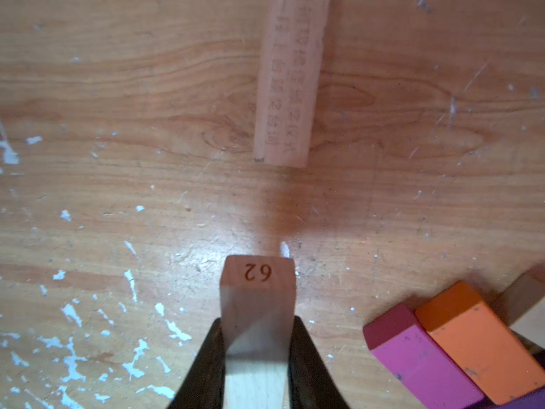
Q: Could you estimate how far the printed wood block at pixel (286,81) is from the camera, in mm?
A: It's roughly 92 millimeters from the lens.
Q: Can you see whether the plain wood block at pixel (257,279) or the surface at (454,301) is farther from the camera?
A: The surface at (454,301) is further away.
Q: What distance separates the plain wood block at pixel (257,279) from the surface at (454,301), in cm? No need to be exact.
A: Looks like 12 centimeters.
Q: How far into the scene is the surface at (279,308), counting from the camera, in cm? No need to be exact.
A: Roughly 7 centimeters from the viewpoint.
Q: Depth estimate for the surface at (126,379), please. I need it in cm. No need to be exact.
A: Maybe 17 centimeters.
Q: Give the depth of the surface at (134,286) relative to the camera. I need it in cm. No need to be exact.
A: Estimated at 15 centimeters.
